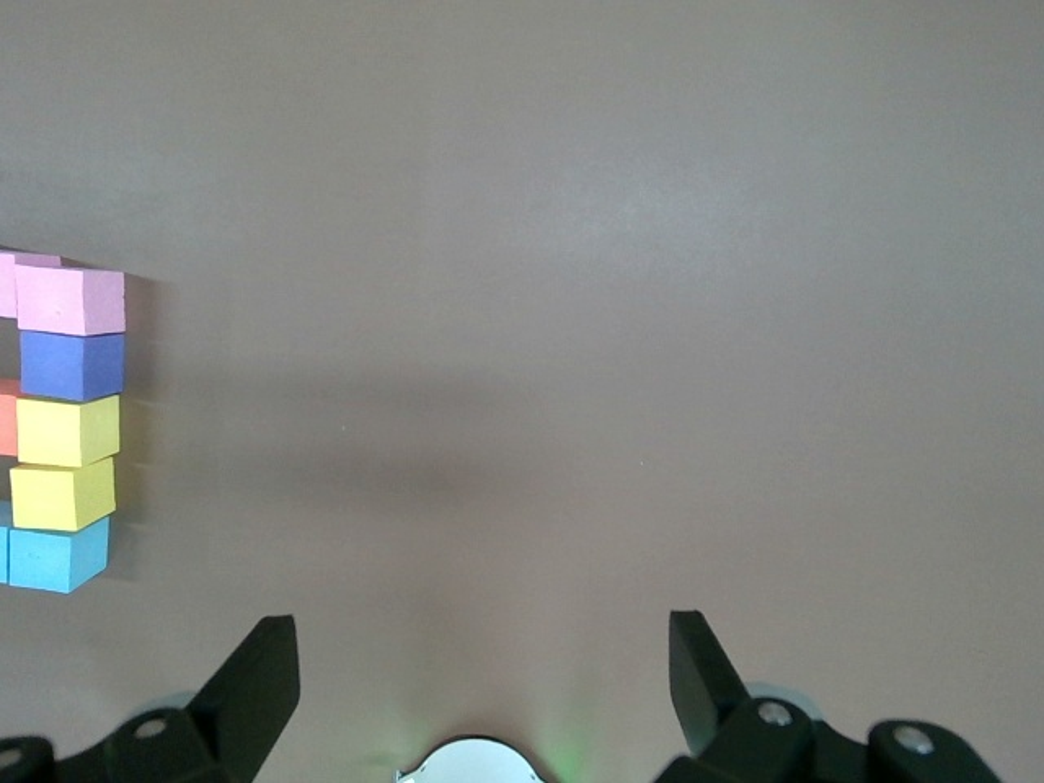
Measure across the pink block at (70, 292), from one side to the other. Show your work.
True span ≈ 6.0 cm
Edges: (68, 333), (72, 267)
Span in pixels = sqrt((72 - 68)^2 + (333 - 267)^2) = 66 px
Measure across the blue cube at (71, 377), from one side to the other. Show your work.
True span ≈ 6.1 cm
Edges: (71, 400), (72, 336)
Span in pixels = sqrt((72 - 71)^2 + (400 - 336)^2) = 64 px
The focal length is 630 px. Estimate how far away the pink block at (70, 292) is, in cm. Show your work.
Depth = focal length * true span / span in pixels = 630 * 6.0 / 66 = 57.3 cm
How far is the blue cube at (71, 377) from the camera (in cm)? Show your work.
Depth = focal length * true span / span in pixels = 630 * 6.1 / 64 = 60.0 cm
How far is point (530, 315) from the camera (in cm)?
63.2
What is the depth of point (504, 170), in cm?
60.7
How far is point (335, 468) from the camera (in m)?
0.664
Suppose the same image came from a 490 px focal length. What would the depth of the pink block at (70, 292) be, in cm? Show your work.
Depth = focal length * true span / span in pixels = 490 * 6.0 / 66 = 44.5 cm
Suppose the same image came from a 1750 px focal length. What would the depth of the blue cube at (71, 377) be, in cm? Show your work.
Depth = focal length * true span / span in pixels = 1750 * 6.1 / 64 = 166.8 cm
